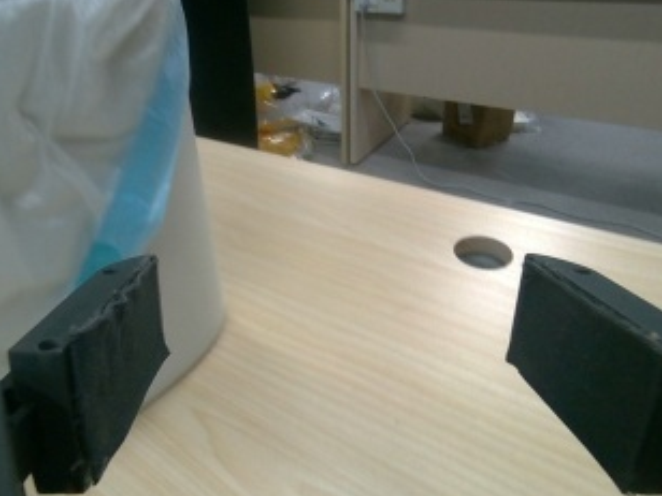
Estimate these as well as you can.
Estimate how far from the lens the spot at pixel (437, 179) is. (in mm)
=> 1763 mm
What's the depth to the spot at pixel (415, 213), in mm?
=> 476 mm
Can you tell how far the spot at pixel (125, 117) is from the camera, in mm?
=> 203 mm
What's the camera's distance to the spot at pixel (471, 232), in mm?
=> 450 mm
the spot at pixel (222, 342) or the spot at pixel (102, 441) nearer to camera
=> the spot at pixel (102, 441)
